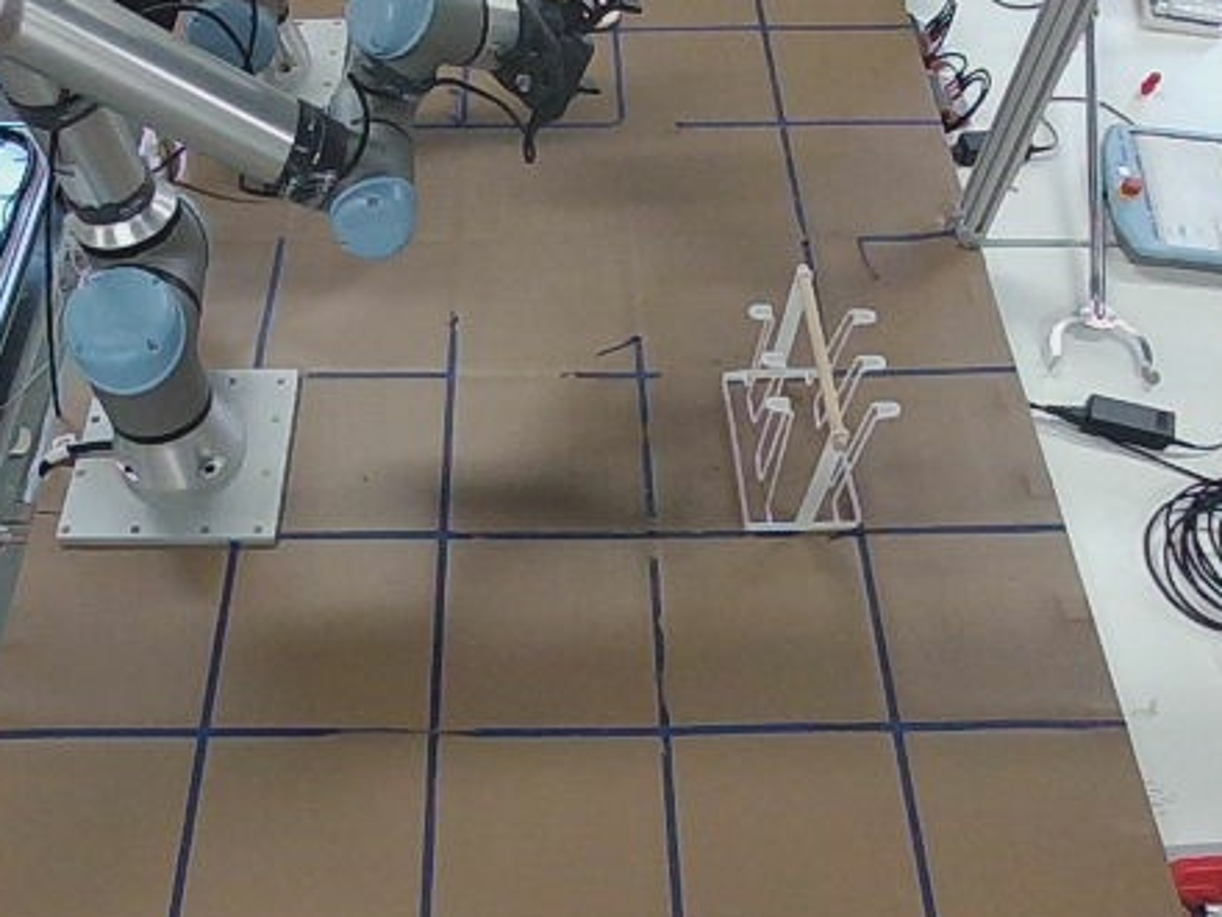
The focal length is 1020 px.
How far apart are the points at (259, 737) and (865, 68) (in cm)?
136.7
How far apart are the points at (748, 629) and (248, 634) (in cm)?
54.5
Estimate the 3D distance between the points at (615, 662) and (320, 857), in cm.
36.0
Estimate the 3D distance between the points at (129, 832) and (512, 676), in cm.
41.1
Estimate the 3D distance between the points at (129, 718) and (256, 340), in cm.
52.5
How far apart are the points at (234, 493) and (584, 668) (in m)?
0.459
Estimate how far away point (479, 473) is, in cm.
122.1
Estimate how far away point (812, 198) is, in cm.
144.9
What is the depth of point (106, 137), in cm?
98.5
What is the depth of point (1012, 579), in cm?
114.5
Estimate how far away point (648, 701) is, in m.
1.075
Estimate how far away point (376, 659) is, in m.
1.103
